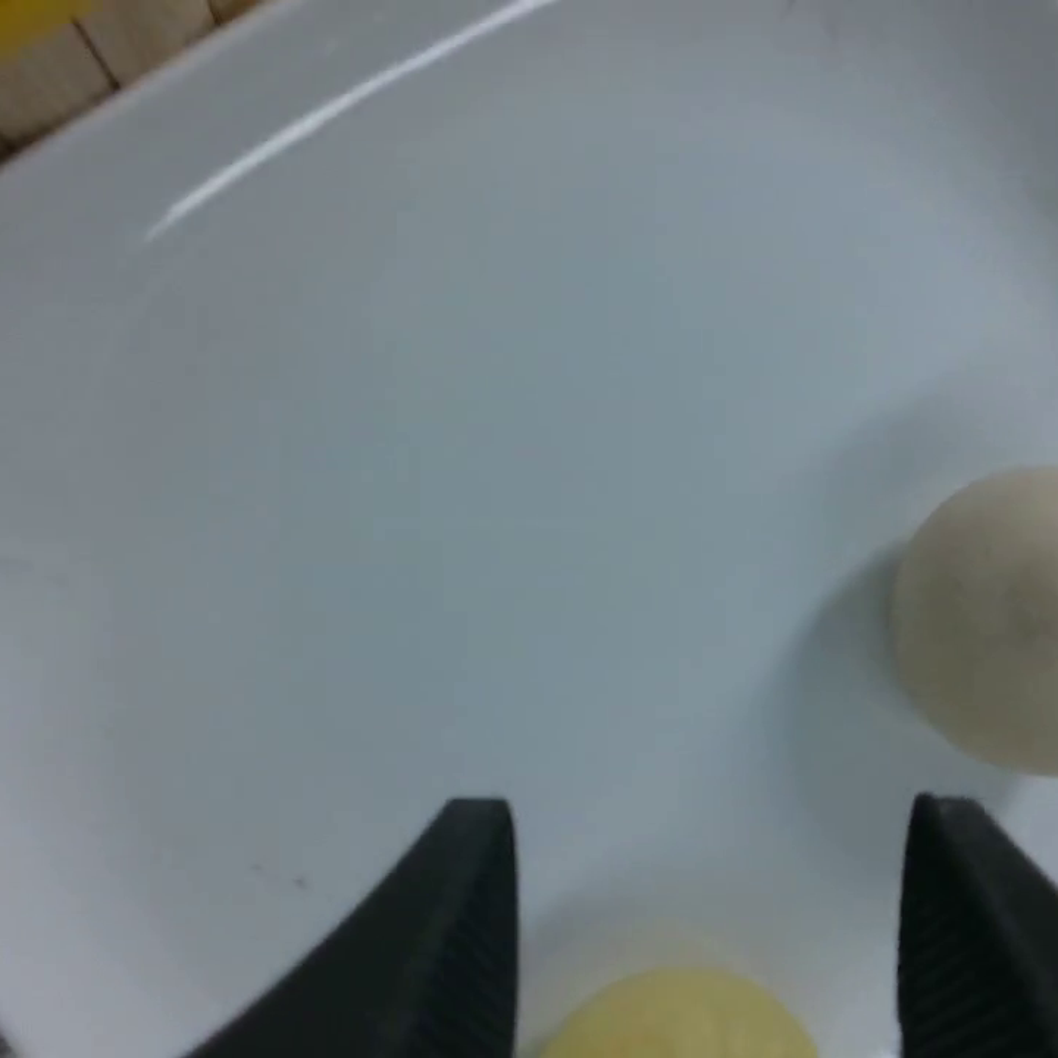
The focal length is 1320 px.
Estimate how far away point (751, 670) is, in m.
0.24
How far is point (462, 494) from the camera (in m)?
0.23
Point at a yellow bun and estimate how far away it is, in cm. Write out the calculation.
Position in the image: (672, 1011)
Edges: (572, 1013), (791, 1013)
Size in the image = 791 - 572 = 219 px
True size ~ 3.6 cm
Depth = focal length * true size / size in the image = 1320 * 3.6 / 219 = 21.7 cm
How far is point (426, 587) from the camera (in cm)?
22.7
